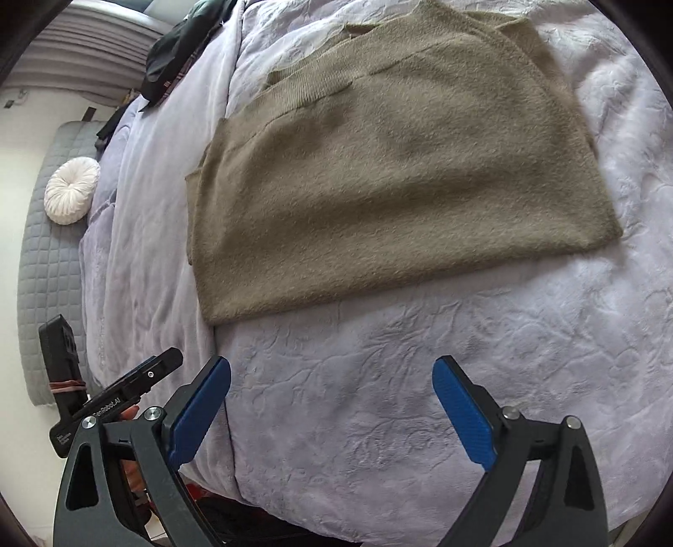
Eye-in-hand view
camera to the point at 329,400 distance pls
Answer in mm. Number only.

218

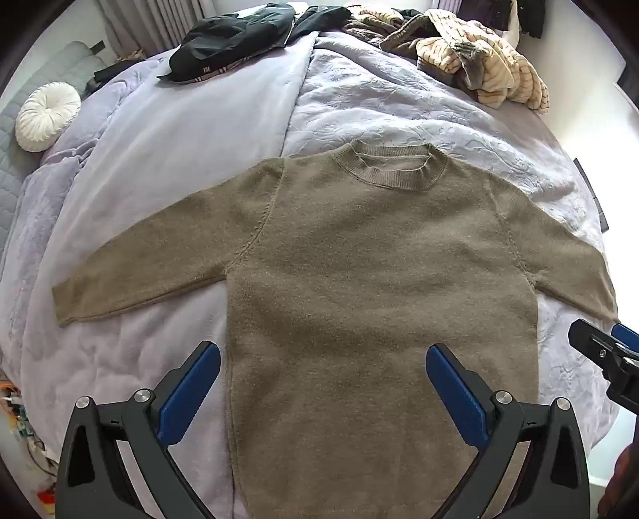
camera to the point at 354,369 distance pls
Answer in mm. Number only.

246

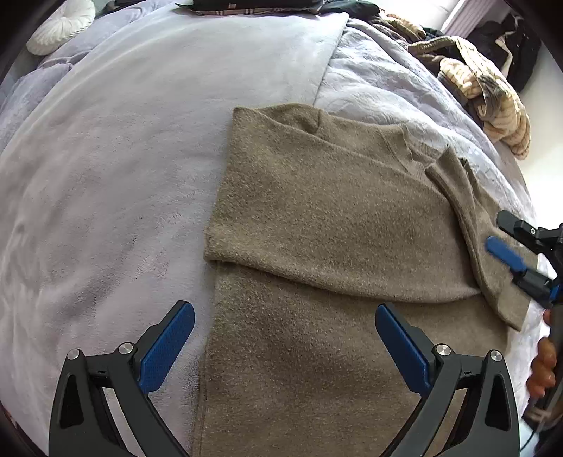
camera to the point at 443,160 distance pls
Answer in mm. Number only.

202

